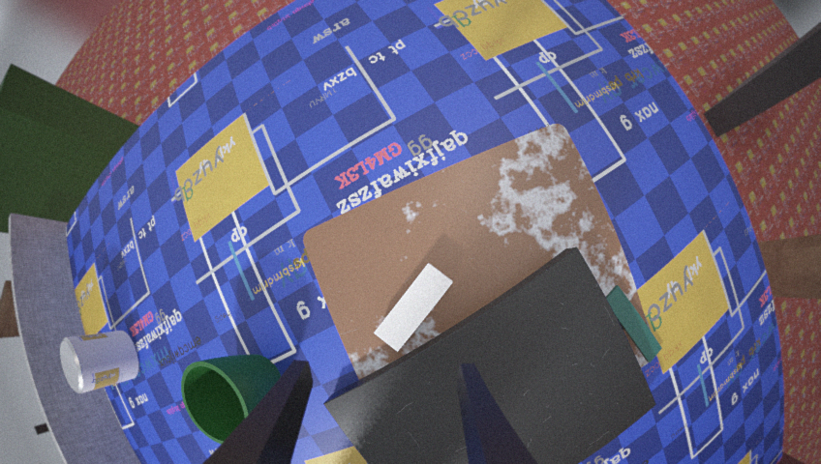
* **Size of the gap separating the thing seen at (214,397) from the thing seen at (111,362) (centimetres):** 19
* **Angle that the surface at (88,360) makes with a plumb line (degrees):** 0
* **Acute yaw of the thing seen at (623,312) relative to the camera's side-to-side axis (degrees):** 48
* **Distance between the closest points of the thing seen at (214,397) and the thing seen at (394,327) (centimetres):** 11
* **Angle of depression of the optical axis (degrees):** 81
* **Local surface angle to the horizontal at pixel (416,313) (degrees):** 0
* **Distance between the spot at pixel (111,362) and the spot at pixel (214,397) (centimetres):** 20
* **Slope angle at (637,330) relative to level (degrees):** 0
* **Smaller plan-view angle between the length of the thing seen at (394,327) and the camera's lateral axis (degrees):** 52
